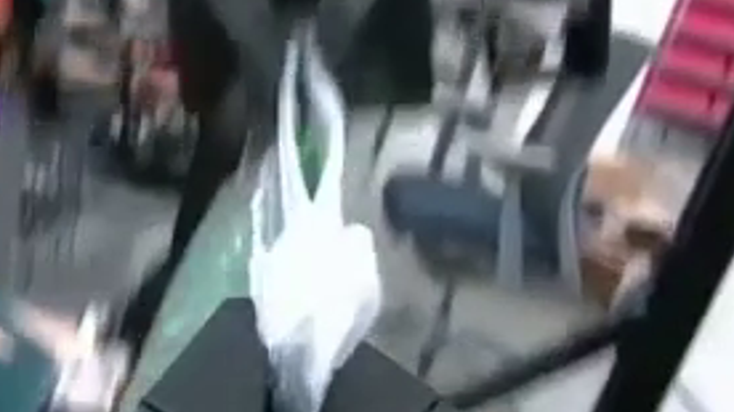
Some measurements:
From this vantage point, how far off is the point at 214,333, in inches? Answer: 3.5
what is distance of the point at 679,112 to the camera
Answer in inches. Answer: 190.8
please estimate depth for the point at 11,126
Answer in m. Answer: 2.323
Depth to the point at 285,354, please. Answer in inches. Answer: 3.4
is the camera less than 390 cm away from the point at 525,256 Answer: yep
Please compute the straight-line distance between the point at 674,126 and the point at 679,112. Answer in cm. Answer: 7.2
